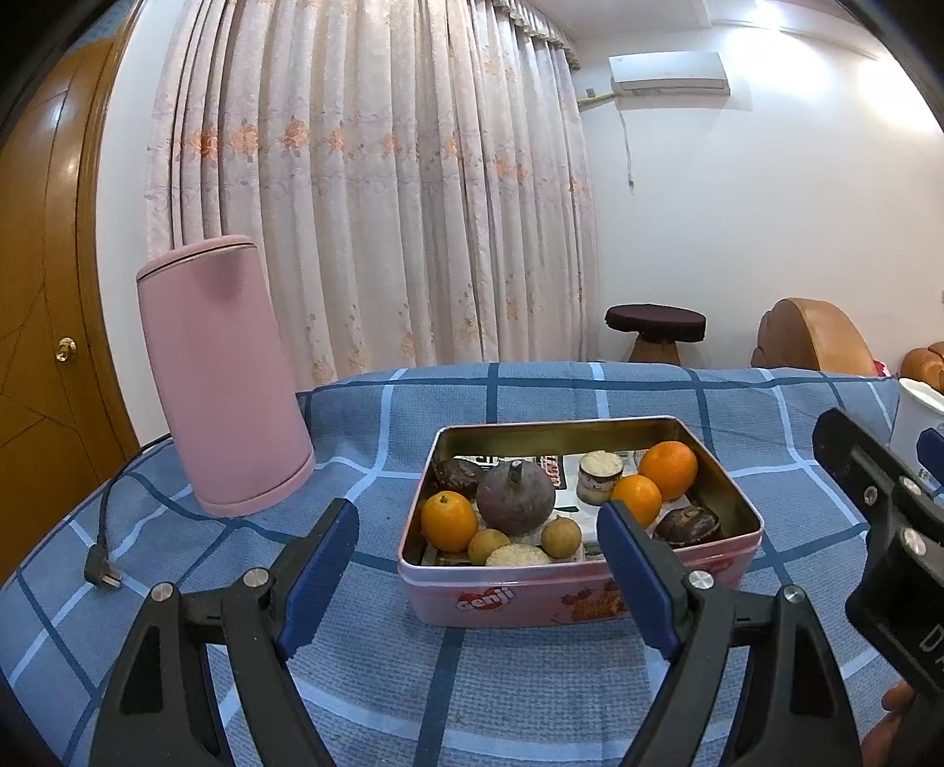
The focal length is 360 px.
(1) Locate an open pink tin and estimate the distance from the camera (millimeters).
Solution: (531, 590), 153mm
(2) Let me know the depth of the small jar. Give it in millimeters. Tell me briefly.
Solution: The camera is 238mm from the small jar.
